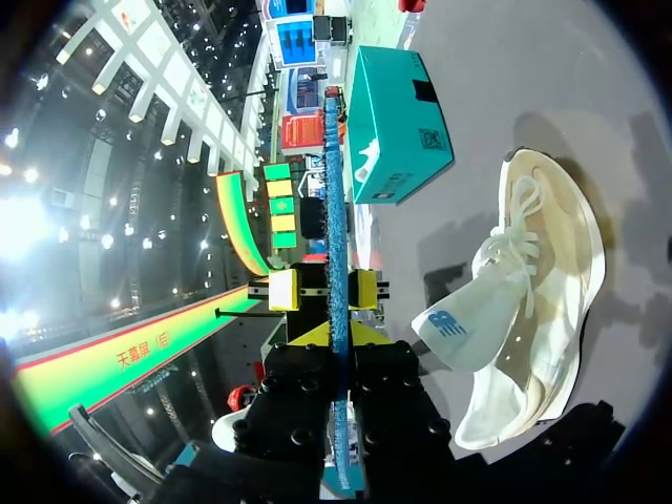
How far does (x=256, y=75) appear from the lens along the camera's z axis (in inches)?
266.05

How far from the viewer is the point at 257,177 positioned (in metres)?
7.658

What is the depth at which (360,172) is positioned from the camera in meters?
0.599

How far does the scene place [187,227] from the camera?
5459 millimetres

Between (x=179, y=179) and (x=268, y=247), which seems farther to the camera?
(x=268, y=247)

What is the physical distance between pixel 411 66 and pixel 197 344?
7583mm

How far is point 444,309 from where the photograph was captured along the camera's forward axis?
0.136 m

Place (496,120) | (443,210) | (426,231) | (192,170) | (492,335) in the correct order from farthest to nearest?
(192,170) > (426,231) > (443,210) > (496,120) > (492,335)

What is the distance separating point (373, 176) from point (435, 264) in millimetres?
227

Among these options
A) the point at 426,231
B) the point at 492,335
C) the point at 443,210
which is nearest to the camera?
the point at 492,335

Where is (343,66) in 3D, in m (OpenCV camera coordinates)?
(0.076, -4.554, 4.486)

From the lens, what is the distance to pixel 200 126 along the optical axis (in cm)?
507.1

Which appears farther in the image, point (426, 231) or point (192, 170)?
point (192, 170)

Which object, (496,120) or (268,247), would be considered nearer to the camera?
(496,120)

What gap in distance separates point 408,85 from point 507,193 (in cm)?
31.7

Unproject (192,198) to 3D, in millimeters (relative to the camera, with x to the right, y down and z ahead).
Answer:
(-4525, -1309, 5637)

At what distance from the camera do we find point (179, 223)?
514.6cm

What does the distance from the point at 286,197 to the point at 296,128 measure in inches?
94.43

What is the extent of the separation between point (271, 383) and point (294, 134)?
7.634 meters

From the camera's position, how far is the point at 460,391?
1.013 ft

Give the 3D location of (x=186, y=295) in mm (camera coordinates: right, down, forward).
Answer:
(-4563, 1588, 5299)

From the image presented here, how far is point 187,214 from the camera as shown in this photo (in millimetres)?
5442
